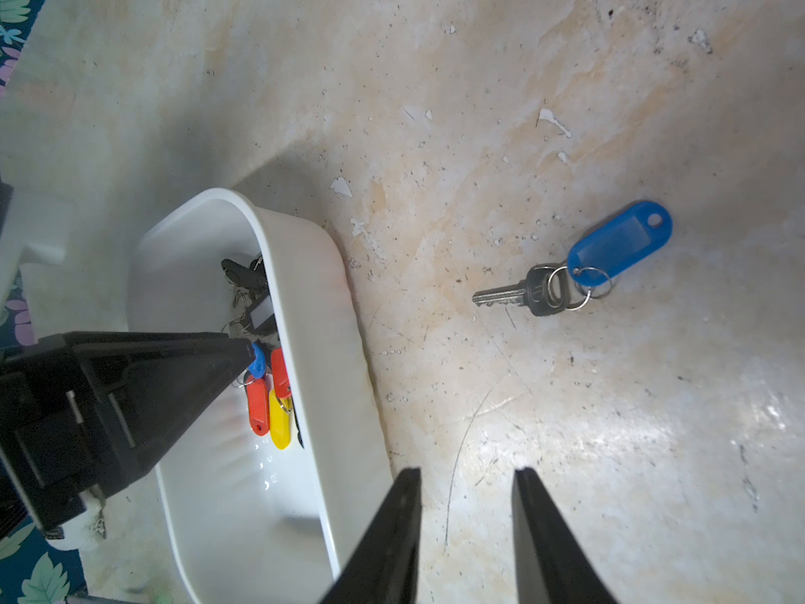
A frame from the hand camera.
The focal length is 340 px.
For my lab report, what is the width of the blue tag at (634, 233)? 2.1 centimeters.
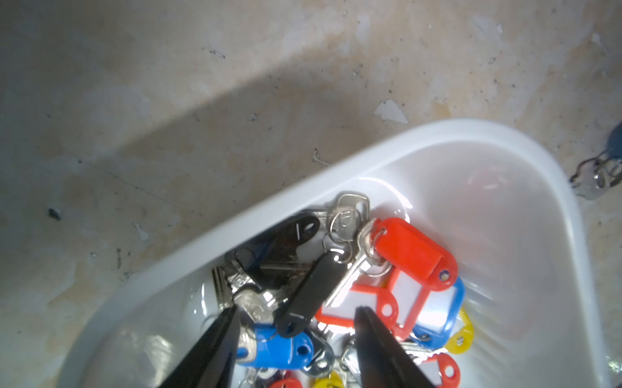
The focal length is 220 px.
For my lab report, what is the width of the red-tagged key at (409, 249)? 2.2 centimeters.
